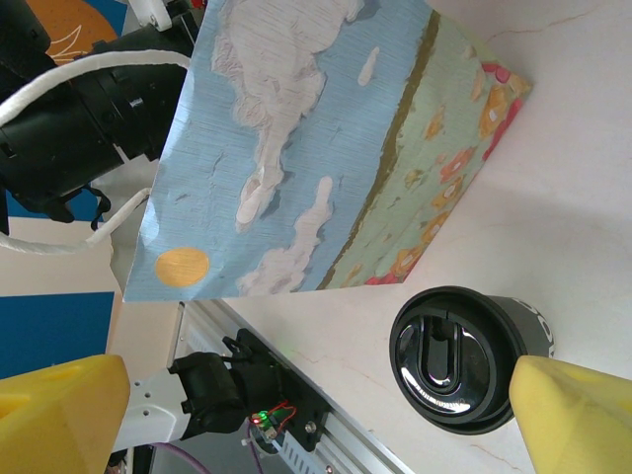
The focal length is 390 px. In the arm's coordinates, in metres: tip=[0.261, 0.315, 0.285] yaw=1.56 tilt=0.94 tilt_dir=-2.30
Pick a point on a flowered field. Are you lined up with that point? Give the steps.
Flowered field: at (316, 147)
Going straight down, the gripper lands at: (584, 309)
Error right in the picture ≈ -0.085 m
Error up in the picture ≈ 0.095 m
Picture right, in the arm's axes = (cos(yaw), sin(yaw)) = (cos(1.56), sin(1.56)) = (0.011, 1.000)
Picture up, in the arm's axes = (-sin(yaw), cos(yaw)) = (-1.000, 0.011)
Move = error right * picture right + error up * picture up = -0.085 * (0.011, 1.000) + 0.095 * (-1.000, 0.011) = (-0.096, -0.084) m
Goal = tip + move = (0.261, 0.315) + (-0.096, -0.084) = (0.165, 0.231) m
Length of the move = sqrt((-0.096)^2 + (-0.084)^2) = 0.128 m
Lined up (within 0.02 m)? 0.128 >= 0.02, so no
